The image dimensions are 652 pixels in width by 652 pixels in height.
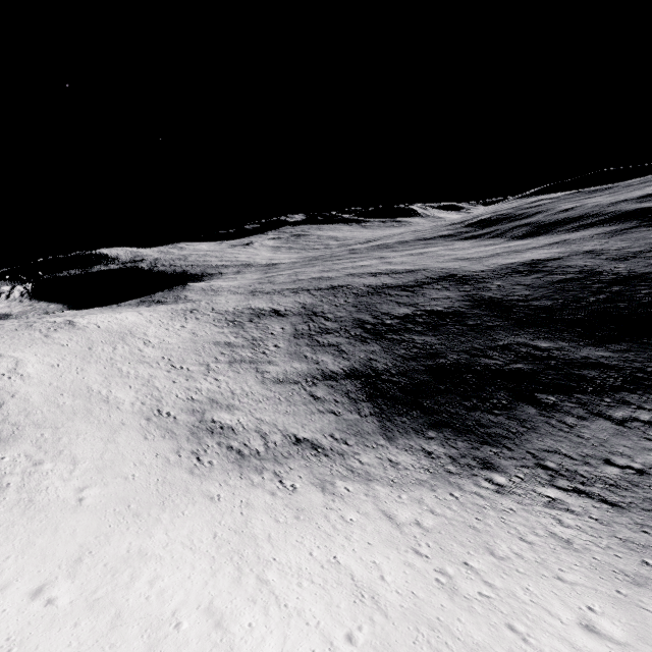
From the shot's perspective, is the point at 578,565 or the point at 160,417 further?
the point at 160,417

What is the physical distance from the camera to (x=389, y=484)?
27.7 meters

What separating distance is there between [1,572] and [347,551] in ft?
59.6

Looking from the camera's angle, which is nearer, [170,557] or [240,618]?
[240,618]

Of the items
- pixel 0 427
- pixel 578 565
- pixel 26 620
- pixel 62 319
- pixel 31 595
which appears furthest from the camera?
pixel 62 319

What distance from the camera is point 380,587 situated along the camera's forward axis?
17234 millimetres

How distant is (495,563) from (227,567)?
50.7 ft

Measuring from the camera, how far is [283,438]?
1325 inches

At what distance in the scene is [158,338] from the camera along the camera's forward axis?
5356 cm

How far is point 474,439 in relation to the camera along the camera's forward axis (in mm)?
31859

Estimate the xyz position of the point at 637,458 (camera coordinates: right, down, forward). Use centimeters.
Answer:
(2409, 1029, 2523)

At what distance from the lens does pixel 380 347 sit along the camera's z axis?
51.4 m

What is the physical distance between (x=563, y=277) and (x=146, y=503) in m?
71.5

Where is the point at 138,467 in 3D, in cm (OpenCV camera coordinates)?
(-1568, 1177, 2719)

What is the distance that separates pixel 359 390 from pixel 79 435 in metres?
29.3

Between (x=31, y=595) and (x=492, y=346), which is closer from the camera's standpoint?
(x=31, y=595)

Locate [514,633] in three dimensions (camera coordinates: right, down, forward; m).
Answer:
(8.46, 13.75, 14.59)

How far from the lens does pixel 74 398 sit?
33750 millimetres

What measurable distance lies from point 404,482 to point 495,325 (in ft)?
109

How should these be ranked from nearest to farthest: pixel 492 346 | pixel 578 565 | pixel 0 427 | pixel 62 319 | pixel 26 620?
pixel 26 620 → pixel 578 565 → pixel 0 427 → pixel 492 346 → pixel 62 319

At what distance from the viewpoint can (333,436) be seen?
34625mm

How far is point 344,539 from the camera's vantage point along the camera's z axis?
70.0ft

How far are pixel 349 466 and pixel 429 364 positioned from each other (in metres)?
20.6
